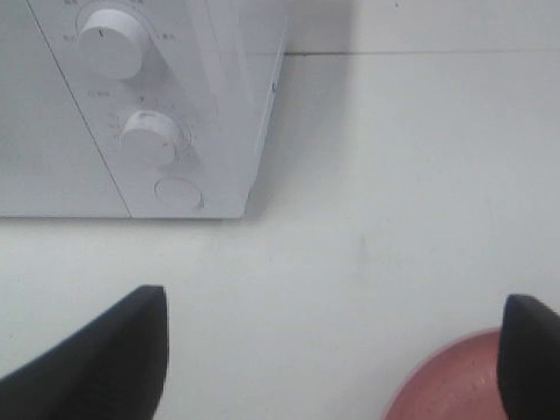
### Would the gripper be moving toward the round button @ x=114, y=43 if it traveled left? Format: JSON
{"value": true}

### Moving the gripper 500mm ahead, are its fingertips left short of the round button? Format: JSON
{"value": false}

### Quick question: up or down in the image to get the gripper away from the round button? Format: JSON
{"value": "down"}

